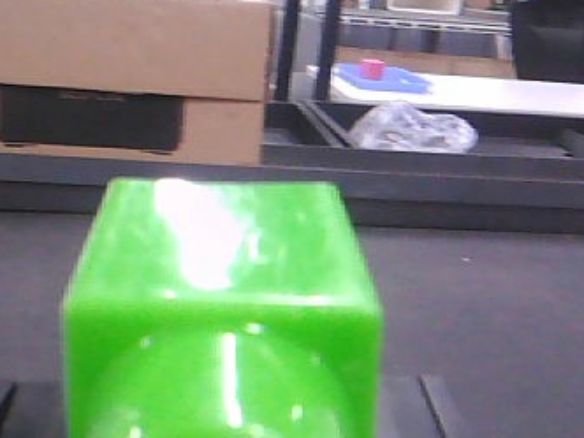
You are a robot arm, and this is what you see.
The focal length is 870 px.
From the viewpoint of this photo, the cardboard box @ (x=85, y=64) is 105 cm away.
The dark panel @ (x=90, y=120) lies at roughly 107 cm from the camera.
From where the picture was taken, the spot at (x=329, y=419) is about 9 cm away.
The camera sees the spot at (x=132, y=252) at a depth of 10 cm.
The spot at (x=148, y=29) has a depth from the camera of 106 cm.
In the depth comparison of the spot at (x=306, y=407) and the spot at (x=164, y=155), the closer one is the spot at (x=306, y=407).
